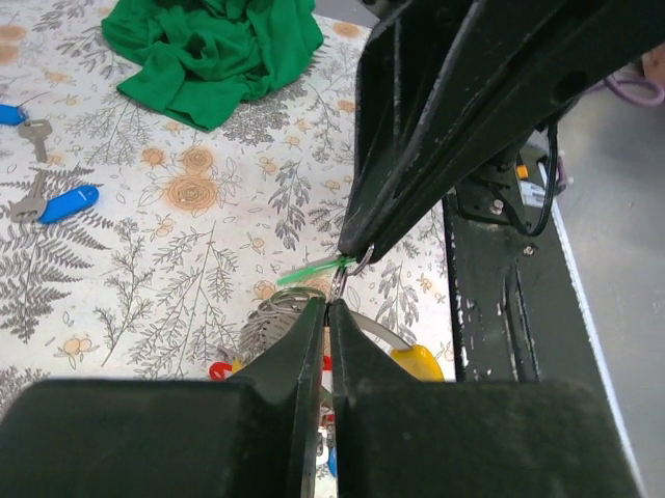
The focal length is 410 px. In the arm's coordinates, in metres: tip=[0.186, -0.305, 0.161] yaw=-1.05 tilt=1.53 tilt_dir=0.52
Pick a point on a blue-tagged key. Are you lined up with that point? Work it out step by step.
Blue-tagged key: at (81, 197)
Going straight down, the gripper lands at: (284, 415)
Gap right in the image ≈ -0.176 m
Gap up in the image ≈ 0.155 m
Image right, in the arm's axes = (cos(yaw), sin(yaw)) = (cos(-1.05), sin(-1.05)) = (0.498, -0.867)
Image up, in the arm's axes = (-sin(yaw), cos(yaw)) = (0.867, 0.498)
Move = gap right · image right + gap up · image up = -0.176 · (0.498, -0.867) + 0.155 · (0.867, 0.498) = (0.047, 0.230) m
Goal = tip + move = (0.186, -0.305) + (0.047, 0.230) = (0.233, -0.075) m
Length of the move = √(0.047² + 0.230²) = 0.235 m
Lined up (within 0.02 m)? 0.235 ≥ 0.02, so no
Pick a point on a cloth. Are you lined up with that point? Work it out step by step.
Cloth: at (209, 54)
Going straight down, the gripper lands at: (284, 415)
Gap right in the image ≈ -0.108 m
Gap up in the image ≈ 0.338 m
Image right, in the arm's axes = (cos(yaw), sin(yaw)) = (cos(-1.05), sin(-1.05)) = (0.498, -0.867)
Image up, in the arm's axes = (-sin(yaw), cos(yaw)) = (0.867, 0.498)
Move = gap right · image right + gap up · image up = -0.108 · (0.498, -0.867) + 0.338 · (0.867, 0.498) = (0.239, 0.262) m
Goal = tip + move = (0.186, -0.305) + (0.239, 0.262) = (0.425, -0.043) m
Length of the move = √(0.239² + 0.262²) = 0.355 m
Lined up (within 0.02 m)? 0.355 ≥ 0.02, so no
